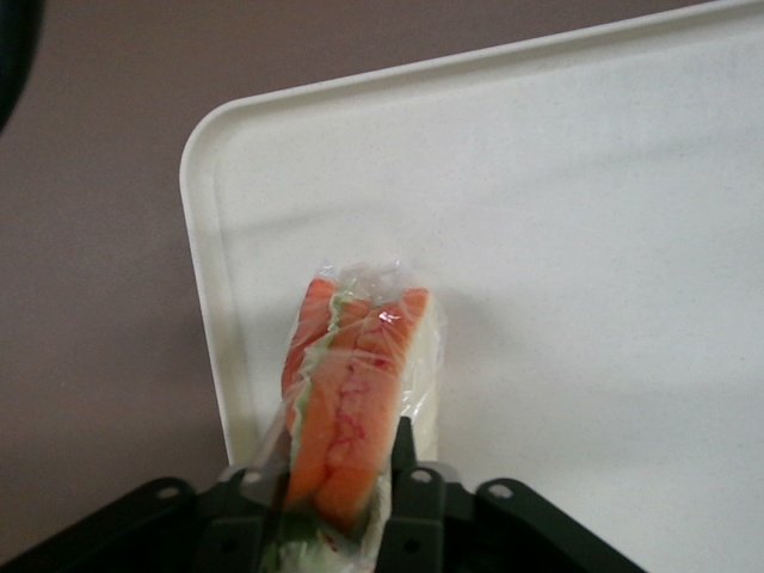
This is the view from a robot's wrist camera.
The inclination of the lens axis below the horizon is 80°.
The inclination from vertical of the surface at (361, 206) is 89°.
